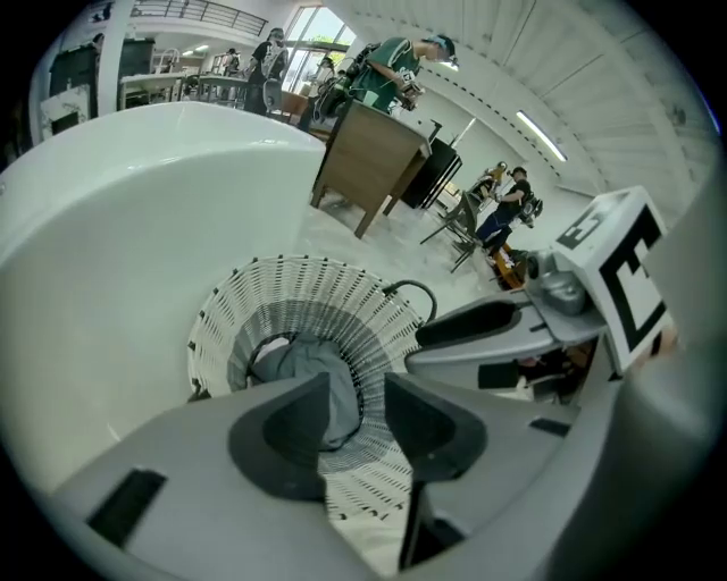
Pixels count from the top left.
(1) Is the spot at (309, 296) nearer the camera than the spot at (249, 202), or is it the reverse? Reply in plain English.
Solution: The spot at (249, 202) is in front.
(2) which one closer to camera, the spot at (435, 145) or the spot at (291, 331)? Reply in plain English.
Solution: Pretty sure it's the spot at (291, 331).
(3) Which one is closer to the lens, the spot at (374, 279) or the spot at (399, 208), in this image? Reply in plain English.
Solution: The spot at (374, 279).
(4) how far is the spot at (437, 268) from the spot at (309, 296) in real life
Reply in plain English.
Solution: Somewhere around 143.7 centimeters.
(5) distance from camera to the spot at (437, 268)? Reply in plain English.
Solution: The camera is 152.7 centimeters from the spot at (437, 268).
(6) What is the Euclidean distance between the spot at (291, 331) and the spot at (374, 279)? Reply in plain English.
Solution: Close to 28.0 centimeters.
